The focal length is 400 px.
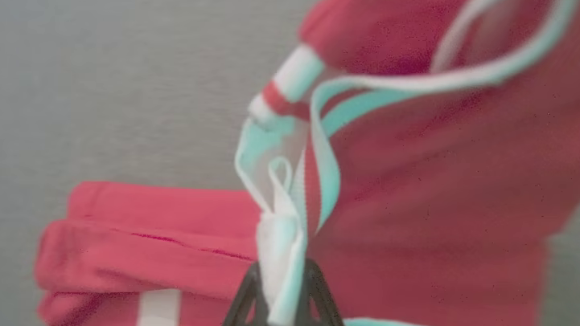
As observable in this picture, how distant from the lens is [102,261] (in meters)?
0.21

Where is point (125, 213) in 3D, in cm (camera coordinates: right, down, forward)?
(-10.0, 3.0, 23.7)

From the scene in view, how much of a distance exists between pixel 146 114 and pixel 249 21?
0.10m

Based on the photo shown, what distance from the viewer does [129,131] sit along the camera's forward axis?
0.29 metres

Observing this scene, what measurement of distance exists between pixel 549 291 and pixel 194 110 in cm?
23.2

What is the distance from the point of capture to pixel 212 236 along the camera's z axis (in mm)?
217

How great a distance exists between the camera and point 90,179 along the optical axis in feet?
0.92

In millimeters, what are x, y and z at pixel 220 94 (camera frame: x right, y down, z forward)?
(-47, -45, 279)

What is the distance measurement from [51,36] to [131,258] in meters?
0.26

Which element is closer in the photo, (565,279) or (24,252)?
(565,279)

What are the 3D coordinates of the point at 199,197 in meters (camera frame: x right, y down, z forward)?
(-0.053, 0.021, 0.233)

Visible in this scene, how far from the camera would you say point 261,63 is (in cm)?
28.2

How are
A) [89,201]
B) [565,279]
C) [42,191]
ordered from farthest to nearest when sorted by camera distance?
[42,191]
[89,201]
[565,279]

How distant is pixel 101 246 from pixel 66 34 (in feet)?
0.77

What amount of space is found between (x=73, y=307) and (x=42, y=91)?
0.676 ft

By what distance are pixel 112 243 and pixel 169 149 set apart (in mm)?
79

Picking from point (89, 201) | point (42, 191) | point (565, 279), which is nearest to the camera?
point (565, 279)

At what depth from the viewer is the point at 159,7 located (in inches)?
13.49

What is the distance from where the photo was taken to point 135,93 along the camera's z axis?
303mm

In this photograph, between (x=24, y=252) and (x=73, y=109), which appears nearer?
(x=24, y=252)

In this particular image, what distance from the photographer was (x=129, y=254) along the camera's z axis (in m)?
0.21

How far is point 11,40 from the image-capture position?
1.273 feet

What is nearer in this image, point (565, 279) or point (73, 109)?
point (565, 279)
